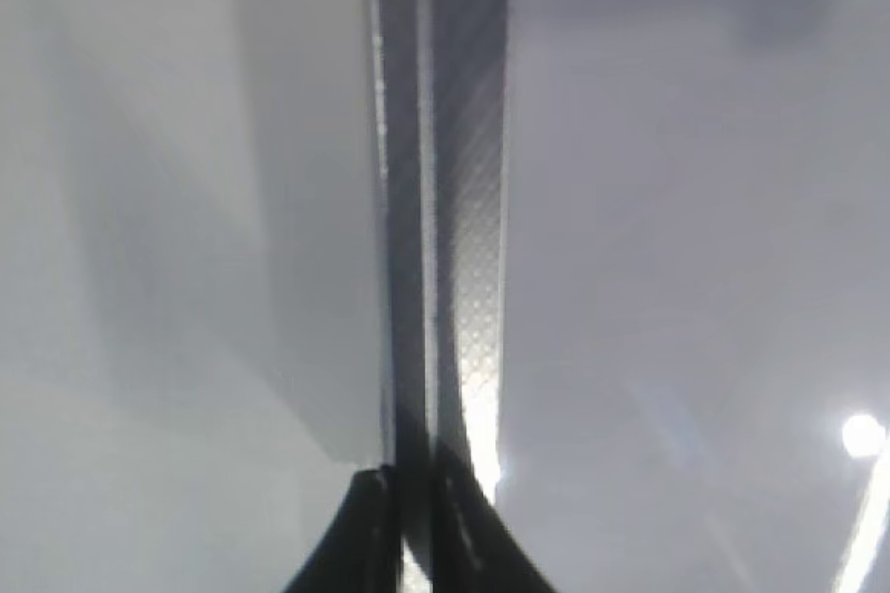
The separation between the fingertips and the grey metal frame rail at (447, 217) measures 5 cm.
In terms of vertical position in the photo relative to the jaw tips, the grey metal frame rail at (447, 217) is further up.
